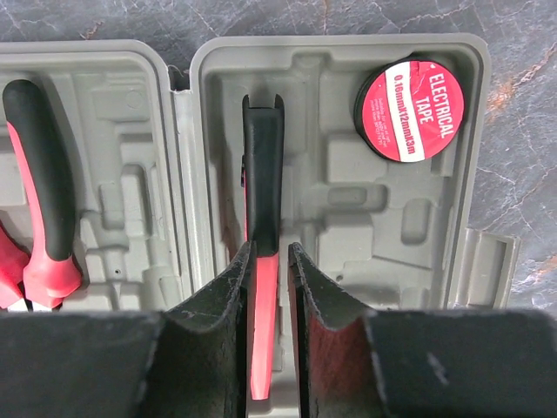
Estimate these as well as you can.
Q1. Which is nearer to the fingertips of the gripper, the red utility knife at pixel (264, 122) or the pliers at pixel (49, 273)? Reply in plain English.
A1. Looks like the red utility knife.

